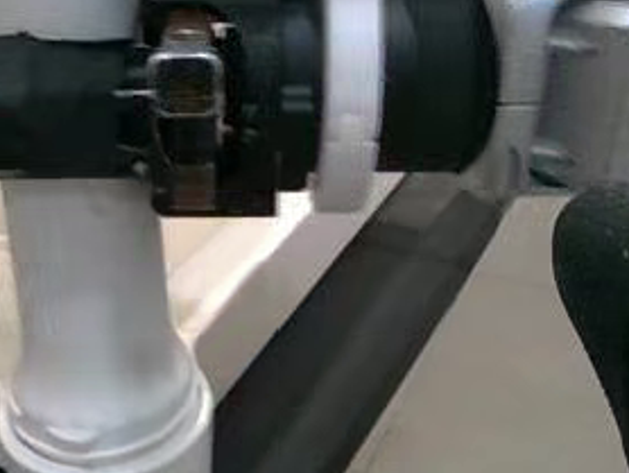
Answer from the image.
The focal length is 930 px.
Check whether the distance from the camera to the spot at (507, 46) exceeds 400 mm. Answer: no
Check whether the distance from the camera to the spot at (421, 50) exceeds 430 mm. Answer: no
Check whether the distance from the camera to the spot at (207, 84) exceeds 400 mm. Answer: no
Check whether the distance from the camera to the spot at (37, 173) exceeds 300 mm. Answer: no
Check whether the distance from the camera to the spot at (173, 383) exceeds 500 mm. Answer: no
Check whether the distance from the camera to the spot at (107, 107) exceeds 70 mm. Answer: yes
